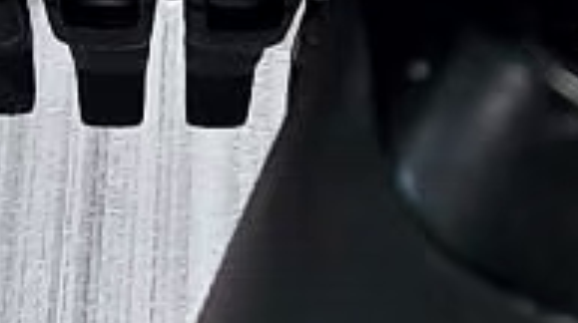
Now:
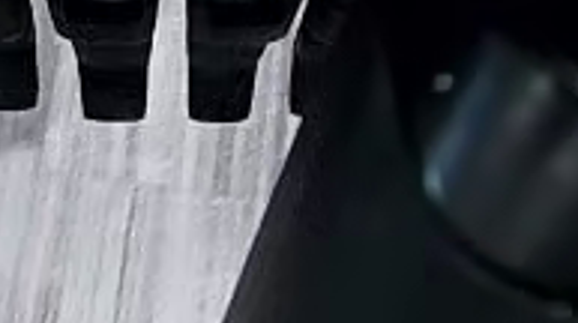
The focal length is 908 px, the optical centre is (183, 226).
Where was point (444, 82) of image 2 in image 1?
on the gripper
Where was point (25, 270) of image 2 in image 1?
hidden
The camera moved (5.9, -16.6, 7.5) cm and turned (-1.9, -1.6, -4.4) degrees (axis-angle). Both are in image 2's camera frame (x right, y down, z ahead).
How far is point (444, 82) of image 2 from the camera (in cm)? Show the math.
Match in image 1: it moves with the camera, so can't triangulate
Depth by eye ≈ 4.8 cm
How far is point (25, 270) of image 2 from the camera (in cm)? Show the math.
Match in image 1: hidden, so can't triangulate
Depth by eye ≈ 63.6 cm
